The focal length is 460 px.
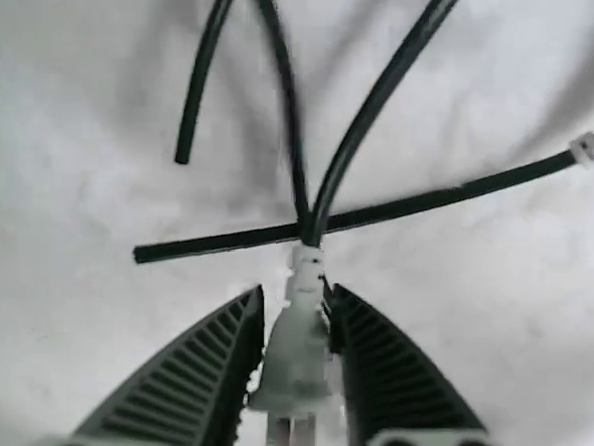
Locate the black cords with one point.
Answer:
(373, 107)

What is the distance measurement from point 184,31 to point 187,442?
86 millimetres

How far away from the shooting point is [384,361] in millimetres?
96

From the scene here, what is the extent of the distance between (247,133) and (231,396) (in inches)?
2.48

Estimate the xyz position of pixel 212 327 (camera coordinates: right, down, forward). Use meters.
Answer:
(-0.019, 0.024, 0.105)

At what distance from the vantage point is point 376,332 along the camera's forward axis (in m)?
0.104

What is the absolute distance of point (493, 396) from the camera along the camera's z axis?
169 mm

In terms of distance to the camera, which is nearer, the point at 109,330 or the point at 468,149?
the point at 468,149

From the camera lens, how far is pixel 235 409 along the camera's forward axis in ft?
0.315

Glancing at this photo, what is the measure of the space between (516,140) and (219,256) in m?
0.088

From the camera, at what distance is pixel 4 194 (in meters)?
0.134

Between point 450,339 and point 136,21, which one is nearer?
point 136,21

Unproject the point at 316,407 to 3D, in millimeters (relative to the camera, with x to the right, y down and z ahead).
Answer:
(5, 43, 109)

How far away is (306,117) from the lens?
0.113 m

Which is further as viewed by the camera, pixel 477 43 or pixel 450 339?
pixel 450 339

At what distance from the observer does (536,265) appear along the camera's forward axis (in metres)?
0.132

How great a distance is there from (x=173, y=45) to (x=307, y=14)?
32mm

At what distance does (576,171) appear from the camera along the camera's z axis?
11.5cm
